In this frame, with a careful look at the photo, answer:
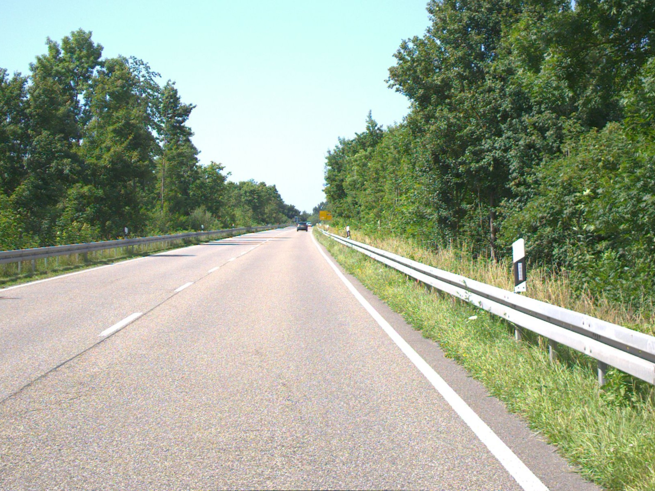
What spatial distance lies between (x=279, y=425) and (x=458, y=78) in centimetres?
3531

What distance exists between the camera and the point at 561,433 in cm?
963

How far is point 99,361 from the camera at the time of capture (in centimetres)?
1541

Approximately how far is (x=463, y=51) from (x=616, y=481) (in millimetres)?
36590

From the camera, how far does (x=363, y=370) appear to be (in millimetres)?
14599

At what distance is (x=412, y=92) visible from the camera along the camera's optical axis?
148 feet

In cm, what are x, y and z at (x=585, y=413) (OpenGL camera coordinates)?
(183, -118, -1000)

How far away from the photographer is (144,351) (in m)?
16.4

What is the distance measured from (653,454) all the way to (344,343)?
10.4 meters

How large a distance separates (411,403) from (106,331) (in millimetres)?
8373

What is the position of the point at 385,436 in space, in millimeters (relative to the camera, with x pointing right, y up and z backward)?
(422, -1373, -10155)

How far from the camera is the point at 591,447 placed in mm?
8622

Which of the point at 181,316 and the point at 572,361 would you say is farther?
the point at 181,316

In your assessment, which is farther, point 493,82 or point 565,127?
point 493,82

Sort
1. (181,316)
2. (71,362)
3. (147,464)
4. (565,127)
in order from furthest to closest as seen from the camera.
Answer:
(565,127)
(181,316)
(71,362)
(147,464)

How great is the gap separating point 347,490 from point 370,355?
325 inches

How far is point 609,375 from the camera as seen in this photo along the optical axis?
1098 centimetres

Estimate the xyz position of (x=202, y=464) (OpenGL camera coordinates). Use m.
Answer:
(-0.80, -1.38, -8.90)

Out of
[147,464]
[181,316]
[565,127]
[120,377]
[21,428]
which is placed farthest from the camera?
[565,127]

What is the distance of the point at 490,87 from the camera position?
44146 millimetres

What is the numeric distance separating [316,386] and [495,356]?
193 centimetres

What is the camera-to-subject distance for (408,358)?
15864 mm

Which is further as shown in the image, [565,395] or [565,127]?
[565,127]
